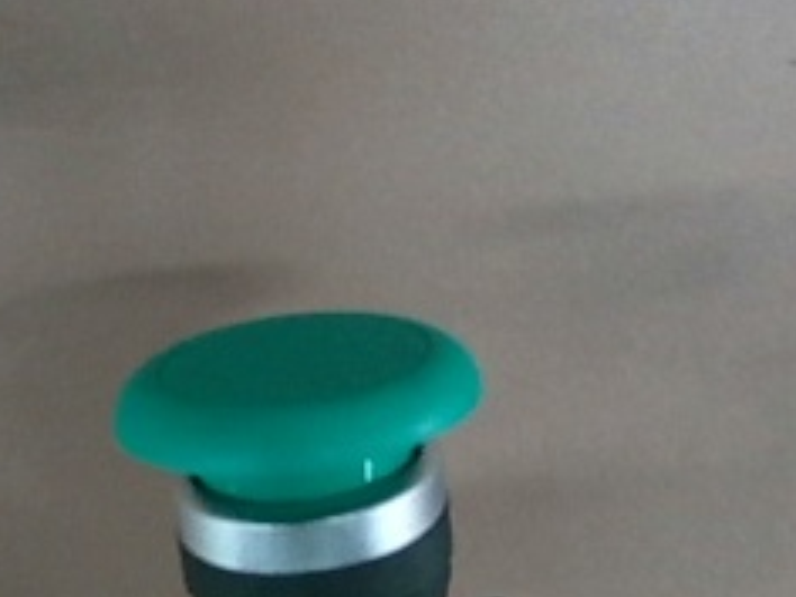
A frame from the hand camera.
Q1. The green button, length end to end? Use m.
A1. 0.038 meters

